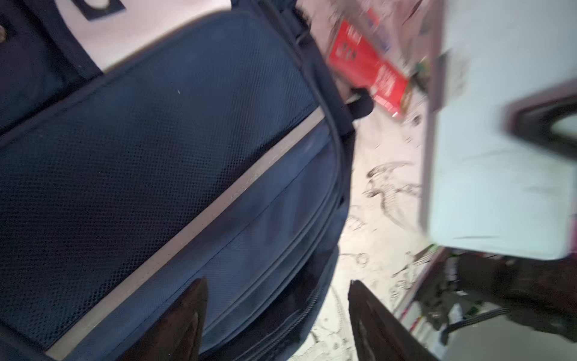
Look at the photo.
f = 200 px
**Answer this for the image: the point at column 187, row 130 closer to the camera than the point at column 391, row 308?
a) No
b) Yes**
b)

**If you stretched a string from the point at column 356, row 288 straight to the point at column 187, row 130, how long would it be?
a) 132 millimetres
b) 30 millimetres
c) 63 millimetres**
a)

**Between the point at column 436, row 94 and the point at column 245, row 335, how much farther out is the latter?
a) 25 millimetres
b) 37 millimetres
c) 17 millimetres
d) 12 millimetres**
b)

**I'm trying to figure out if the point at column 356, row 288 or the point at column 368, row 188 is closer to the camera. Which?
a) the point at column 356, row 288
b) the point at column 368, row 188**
a)

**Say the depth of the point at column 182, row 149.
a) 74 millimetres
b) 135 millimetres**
b)

